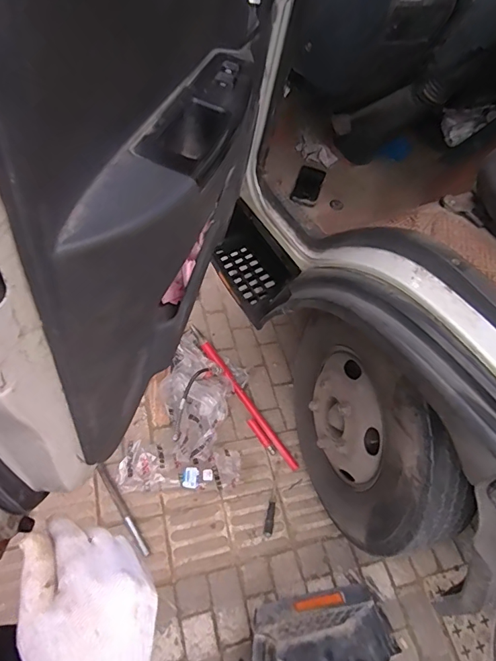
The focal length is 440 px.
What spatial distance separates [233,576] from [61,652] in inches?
46.58

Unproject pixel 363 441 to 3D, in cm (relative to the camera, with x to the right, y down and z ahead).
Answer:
(31.6, 30.3, 120.4)

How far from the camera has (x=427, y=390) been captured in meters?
0.84

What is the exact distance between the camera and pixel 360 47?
0.95 metres

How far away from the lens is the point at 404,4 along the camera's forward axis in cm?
86.2

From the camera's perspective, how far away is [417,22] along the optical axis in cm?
92.8

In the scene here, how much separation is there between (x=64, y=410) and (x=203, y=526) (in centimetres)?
126.6

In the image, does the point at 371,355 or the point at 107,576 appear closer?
the point at 107,576

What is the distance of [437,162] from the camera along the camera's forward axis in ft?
4.77

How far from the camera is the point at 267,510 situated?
1.49m

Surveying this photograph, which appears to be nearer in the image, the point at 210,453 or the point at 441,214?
the point at 441,214

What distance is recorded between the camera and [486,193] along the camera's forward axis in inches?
35.57

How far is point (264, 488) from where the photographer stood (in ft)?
5.06

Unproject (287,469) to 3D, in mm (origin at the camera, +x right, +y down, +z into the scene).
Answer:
(144, 507, 1603)

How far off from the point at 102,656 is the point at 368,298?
31.92 inches

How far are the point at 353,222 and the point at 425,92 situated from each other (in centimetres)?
35.7

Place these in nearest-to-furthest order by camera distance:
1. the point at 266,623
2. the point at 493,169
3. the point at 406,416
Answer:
1. the point at 493,169
2. the point at 406,416
3. the point at 266,623

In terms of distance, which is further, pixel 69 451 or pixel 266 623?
pixel 266 623

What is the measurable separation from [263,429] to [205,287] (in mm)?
700

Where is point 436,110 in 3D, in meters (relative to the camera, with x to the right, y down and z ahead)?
(0.666, -0.777, 1.549)

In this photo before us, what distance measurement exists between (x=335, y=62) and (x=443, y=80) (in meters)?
0.27

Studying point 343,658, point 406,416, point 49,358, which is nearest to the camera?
point 49,358

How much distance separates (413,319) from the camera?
2.992 ft
